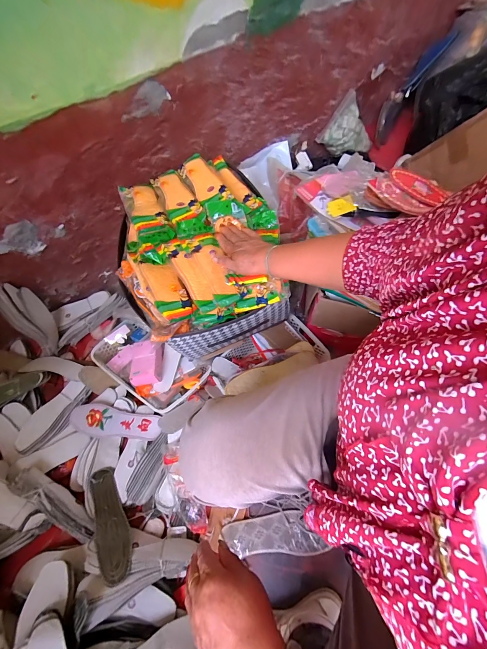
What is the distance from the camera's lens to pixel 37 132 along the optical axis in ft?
1.955

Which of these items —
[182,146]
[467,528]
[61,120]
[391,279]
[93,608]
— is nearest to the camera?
[467,528]

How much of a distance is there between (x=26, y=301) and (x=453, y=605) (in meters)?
1.001

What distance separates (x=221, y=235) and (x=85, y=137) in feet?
1.372

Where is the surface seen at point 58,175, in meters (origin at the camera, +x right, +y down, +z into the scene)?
(-0.458, -0.367, 0.676)

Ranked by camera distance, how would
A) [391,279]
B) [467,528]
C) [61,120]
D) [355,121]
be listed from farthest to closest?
[355,121], [61,120], [391,279], [467,528]

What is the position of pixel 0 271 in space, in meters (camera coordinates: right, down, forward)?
(-0.672, -0.148, 0.757)

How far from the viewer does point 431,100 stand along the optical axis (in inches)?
42.22

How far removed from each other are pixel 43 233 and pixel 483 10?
6.191ft

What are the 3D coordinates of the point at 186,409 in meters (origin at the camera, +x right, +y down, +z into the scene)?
(-0.146, 0.217, 0.700)

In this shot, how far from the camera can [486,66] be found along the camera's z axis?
97.3cm

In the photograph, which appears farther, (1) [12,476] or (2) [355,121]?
(2) [355,121]

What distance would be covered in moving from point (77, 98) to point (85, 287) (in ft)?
1.774

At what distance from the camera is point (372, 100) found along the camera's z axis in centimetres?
125.9

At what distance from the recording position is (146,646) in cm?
50.2

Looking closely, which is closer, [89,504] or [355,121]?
[89,504]

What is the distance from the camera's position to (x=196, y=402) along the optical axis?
2.404 feet

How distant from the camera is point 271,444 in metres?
0.298

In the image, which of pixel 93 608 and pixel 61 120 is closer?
pixel 93 608

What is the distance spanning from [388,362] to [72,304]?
0.980 m

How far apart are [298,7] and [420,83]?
2.622 ft

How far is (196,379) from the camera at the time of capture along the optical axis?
0.731 metres

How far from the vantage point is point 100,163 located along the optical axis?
27.72 inches
